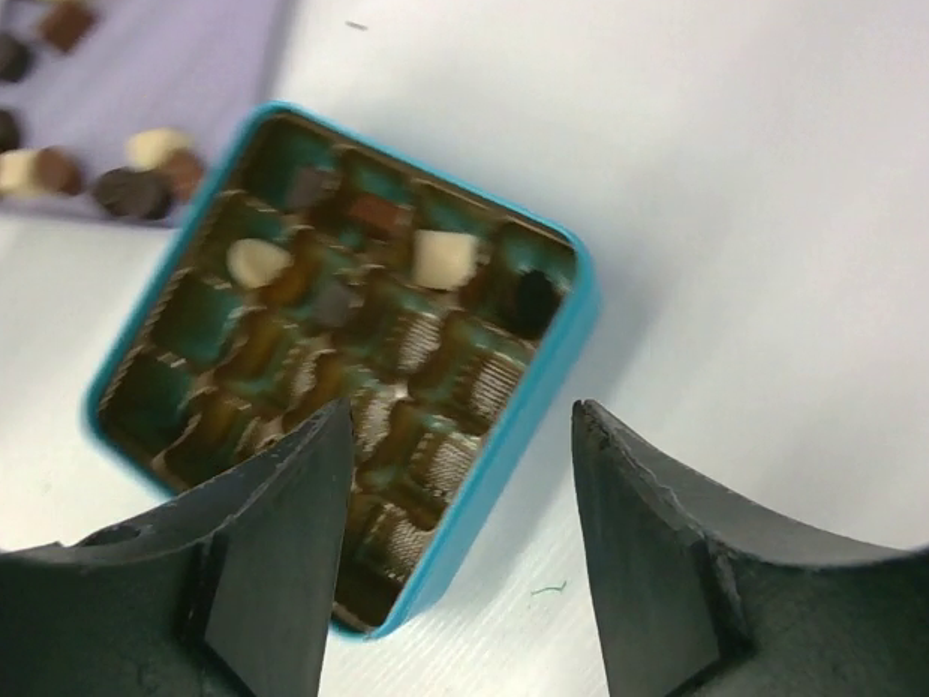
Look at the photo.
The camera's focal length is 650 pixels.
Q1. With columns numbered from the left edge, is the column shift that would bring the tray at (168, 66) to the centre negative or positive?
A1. positive

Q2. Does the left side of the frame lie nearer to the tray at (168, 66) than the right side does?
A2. yes

